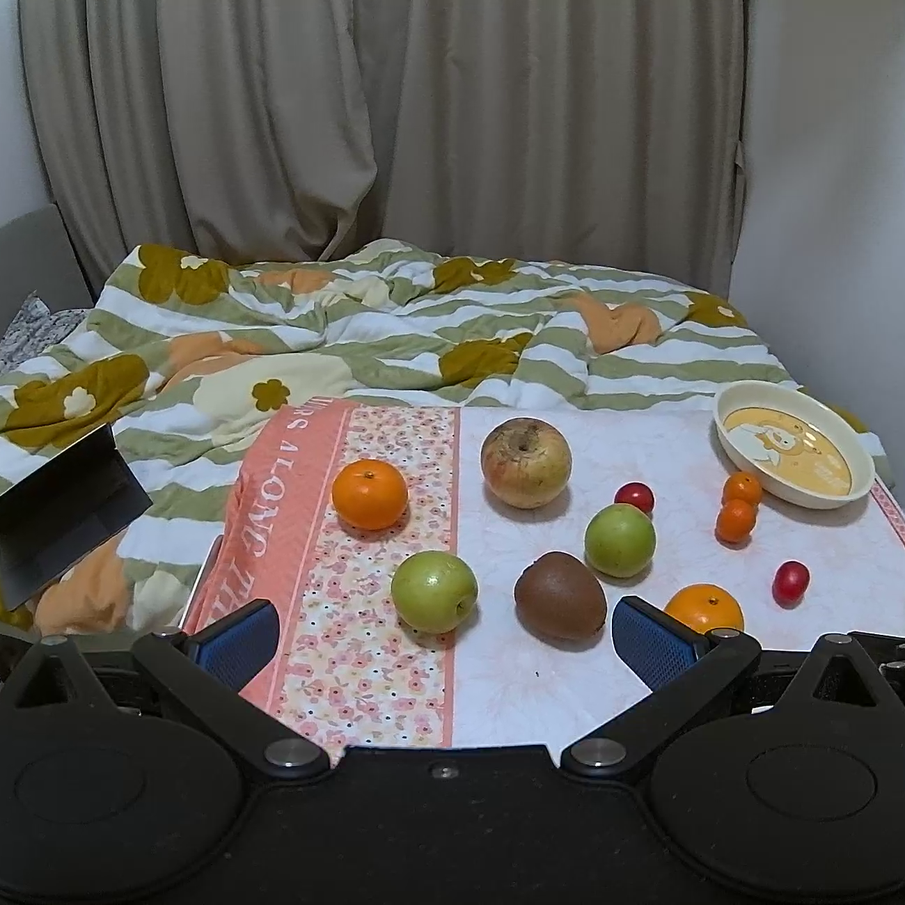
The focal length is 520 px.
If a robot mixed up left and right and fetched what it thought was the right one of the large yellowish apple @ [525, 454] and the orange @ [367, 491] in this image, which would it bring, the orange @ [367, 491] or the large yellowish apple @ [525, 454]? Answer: the orange
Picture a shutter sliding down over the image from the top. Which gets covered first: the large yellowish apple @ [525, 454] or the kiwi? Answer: the large yellowish apple
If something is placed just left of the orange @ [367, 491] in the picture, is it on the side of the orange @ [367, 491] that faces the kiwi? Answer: no
